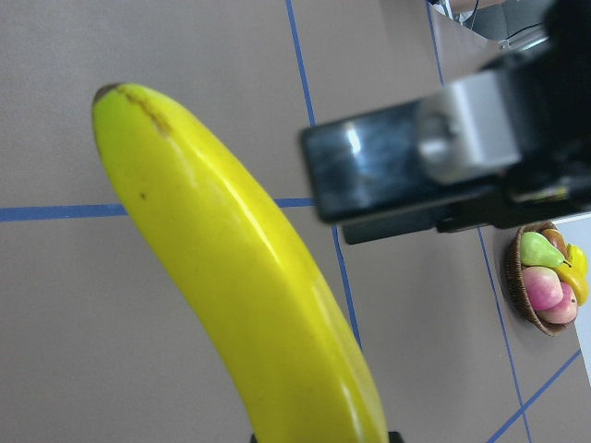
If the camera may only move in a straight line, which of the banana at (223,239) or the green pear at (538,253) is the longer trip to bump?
The green pear
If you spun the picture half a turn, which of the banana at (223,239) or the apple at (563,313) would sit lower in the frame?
The banana
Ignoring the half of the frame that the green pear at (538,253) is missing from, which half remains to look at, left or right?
Right
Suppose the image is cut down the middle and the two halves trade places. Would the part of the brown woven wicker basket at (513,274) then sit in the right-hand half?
No
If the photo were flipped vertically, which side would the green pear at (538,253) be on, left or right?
Right
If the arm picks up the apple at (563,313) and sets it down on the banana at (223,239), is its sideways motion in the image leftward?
Yes
